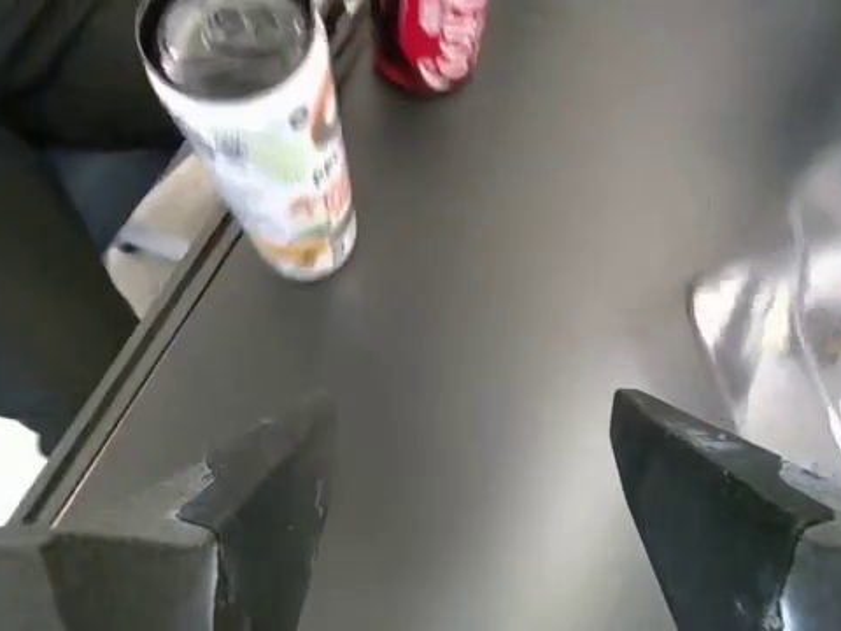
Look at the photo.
Question: If the gripper and the pale can at (258, 137) were listed in the camera's left-to-right order, would the pale can at (258, 137) come first? Return JSON.
Answer: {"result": "yes"}

Question: After img = np.fliplr(img), which side of the red can at (430, 35) is the pale can at (258, 137) on, right or left? Return JSON.
Answer: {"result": "right"}

Question: If you swept your eyes down from the top edge of the picture, which of the red can at (430, 35) or the pale can at (258, 137) would you come to first? Return JSON.
Answer: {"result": "the red can"}

Question: A laser rangefinder at the camera fires one pulse that strikes both the red can at (430, 35) and the pale can at (258, 137). Does the reflection off the red can at (430, 35) come back earlier? Return JSON.
Answer: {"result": "no"}

